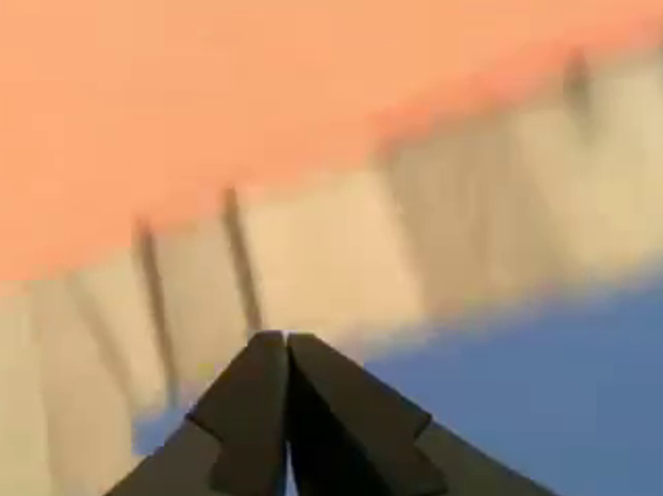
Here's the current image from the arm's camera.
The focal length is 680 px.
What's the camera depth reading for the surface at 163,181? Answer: 237 millimeters
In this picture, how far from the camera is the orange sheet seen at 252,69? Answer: 244 millimeters
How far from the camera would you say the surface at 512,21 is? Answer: 235 millimeters
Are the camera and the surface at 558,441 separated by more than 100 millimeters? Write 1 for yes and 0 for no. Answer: 1
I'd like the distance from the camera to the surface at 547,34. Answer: 233 millimeters
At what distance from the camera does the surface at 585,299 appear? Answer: 211 millimeters
